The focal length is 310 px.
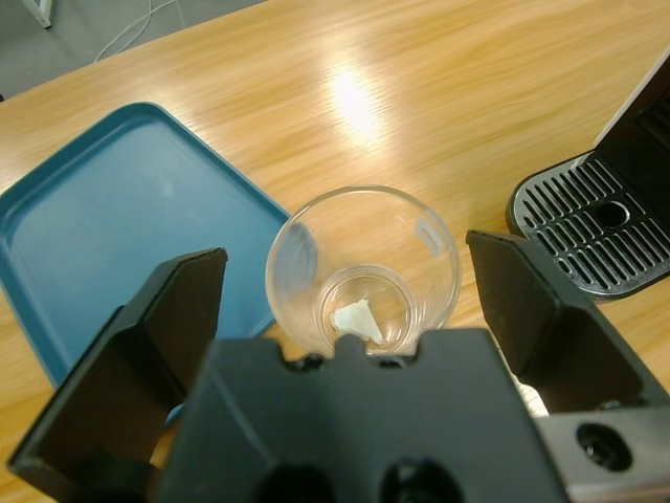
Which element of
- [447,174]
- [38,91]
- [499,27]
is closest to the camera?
[447,174]

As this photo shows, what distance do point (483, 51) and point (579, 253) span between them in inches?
8.32

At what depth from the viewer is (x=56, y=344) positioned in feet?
0.645

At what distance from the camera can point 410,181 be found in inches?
8.88

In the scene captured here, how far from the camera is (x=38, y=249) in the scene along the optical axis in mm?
226

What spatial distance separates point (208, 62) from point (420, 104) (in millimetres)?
207

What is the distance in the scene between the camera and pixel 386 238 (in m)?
0.209

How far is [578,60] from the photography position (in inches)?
10.23

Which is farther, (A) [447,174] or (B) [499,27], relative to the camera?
(B) [499,27]

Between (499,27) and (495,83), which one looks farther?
(499,27)

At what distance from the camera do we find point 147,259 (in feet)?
0.706

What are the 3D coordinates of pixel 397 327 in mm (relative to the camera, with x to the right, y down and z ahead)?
(33, 33, 186)

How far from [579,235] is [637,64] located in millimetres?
215

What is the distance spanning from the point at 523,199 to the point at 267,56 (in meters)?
0.264

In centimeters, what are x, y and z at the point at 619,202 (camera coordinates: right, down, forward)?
(16.0, -4.0, 17.6)

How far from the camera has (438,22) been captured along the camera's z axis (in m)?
0.293

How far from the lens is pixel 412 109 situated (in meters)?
0.253

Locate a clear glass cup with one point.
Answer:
[361,275]

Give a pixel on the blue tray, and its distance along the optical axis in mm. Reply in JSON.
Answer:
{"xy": [116, 220], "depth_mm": 230}
